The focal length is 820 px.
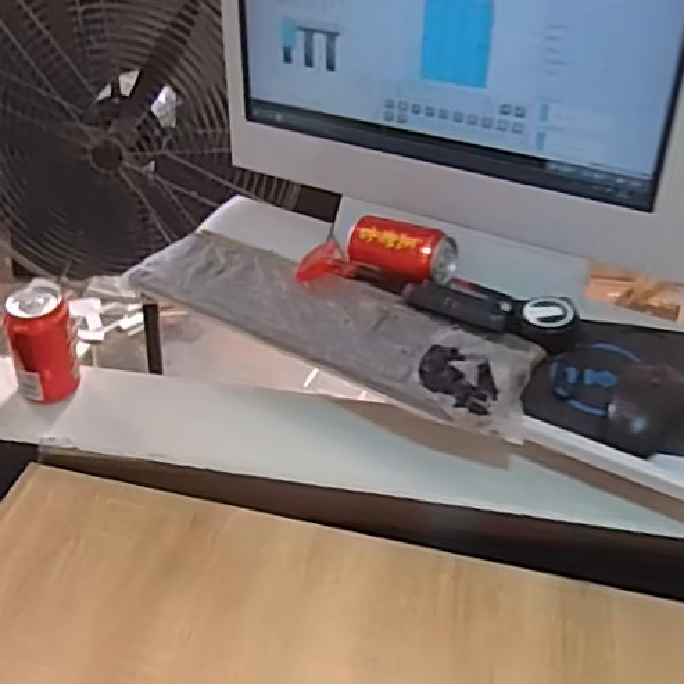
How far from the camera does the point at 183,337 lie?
102.36 inches

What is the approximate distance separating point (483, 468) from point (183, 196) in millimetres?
848

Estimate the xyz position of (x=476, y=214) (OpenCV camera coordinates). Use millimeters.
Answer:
(176, -170, 1095)

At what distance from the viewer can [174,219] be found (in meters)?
1.474

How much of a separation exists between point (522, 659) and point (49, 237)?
1.218m

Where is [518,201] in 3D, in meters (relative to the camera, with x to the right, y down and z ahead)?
(0.229, -0.186, 1.090)

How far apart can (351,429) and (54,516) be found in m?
0.296

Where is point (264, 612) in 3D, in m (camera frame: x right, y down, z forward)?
(-0.066, 0.220, 0.697)

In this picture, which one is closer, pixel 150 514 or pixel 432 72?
pixel 150 514

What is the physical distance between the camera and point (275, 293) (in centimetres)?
88.8

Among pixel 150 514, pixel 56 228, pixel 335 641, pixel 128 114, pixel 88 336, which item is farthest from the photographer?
pixel 88 336

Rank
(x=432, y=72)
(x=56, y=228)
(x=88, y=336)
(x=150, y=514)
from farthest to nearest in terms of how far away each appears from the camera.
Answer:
(x=88, y=336) > (x=56, y=228) > (x=432, y=72) > (x=150, y=514)

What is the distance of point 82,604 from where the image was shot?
70.5cm

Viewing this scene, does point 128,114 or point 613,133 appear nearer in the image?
point 613,133

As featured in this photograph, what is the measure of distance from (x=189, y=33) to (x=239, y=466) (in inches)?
30.25

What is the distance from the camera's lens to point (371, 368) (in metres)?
0.791

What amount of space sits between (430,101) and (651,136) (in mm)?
224

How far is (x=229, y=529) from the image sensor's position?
0.763 meters

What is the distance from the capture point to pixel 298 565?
0.734 meters

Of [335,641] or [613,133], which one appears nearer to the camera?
[335,641]

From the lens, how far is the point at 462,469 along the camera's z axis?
821mm

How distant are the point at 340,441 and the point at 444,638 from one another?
213 millimetres

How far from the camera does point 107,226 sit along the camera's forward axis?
1.510m
